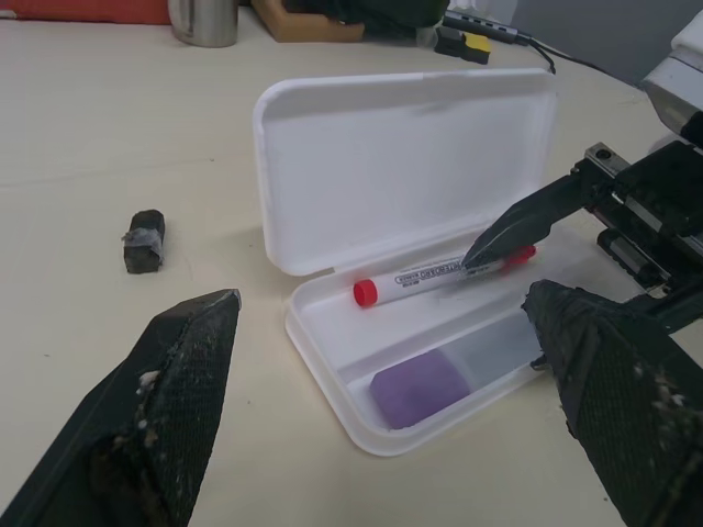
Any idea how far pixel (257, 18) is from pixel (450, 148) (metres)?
approx 0.449 metres
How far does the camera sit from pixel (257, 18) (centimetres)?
Pixel (257, 18) sits about 55.8 centimetres away.
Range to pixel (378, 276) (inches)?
Somewhere near 8.9 inches.
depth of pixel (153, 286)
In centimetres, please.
I'd estimate 21.6 centimetres.
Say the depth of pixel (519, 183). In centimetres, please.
Pixel (519, 183) sits about 28.1 centimetres away.
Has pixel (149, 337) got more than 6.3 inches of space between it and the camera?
No
